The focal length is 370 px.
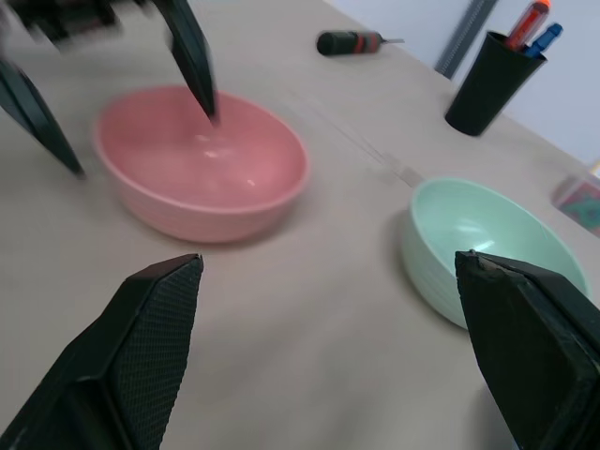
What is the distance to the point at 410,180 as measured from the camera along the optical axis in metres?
0.384

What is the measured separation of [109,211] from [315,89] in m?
0.322

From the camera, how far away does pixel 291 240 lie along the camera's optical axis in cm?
26.5

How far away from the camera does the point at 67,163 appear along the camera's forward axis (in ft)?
0.640

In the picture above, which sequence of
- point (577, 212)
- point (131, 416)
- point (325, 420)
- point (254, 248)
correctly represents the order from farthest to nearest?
point (577, 212)
point (254, 248)
point (325, 420)
point (131, 416)

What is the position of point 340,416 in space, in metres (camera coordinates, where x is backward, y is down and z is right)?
(-0.192, 0.100, 0.024)

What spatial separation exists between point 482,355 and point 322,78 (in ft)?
1.559

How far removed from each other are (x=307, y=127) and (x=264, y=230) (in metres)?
0.179

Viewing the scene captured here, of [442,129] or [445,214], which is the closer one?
[445,214]

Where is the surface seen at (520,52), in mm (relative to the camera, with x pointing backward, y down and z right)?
(-447, -211, 276)

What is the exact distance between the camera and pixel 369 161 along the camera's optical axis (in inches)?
15.16

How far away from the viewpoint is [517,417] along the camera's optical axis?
70 millimetres

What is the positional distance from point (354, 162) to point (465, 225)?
12.2cm

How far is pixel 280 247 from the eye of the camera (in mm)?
258

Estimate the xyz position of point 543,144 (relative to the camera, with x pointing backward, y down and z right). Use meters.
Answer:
(-0.587, -0.128, 0.398)

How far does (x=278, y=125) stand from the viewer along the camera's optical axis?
0.297 metres

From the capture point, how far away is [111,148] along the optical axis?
0.773 feet

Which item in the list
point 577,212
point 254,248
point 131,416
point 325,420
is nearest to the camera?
point 131,416

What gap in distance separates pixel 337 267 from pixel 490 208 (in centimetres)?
15.0

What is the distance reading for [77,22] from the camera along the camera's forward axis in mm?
209

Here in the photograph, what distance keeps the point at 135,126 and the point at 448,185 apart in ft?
0.798

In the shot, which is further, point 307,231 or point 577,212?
point 577,212
